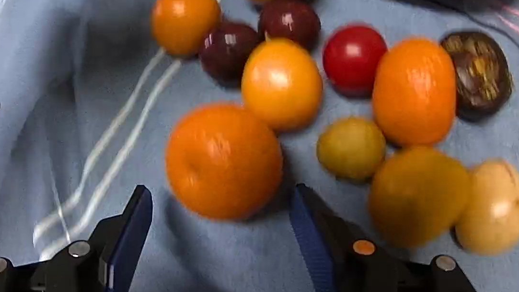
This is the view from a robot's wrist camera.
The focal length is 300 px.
Where along the depth axis is the red tomato-like fruit seen at (354, 58), counting from the camera, in centimetres? Roughly is fine.
11 cm
will need to grip the big orange, how wide is it
[centimetres] Roughly is fine.
4 cm
How far away does the big orange sit from the point where this was shot, in centimetres? Roughly is fine.
10 cm
Looking at this photo, what's the depth of the smooth orange-yellow fruit seen at (281, 85), in centimetres? Roughly is fine.
11 cm
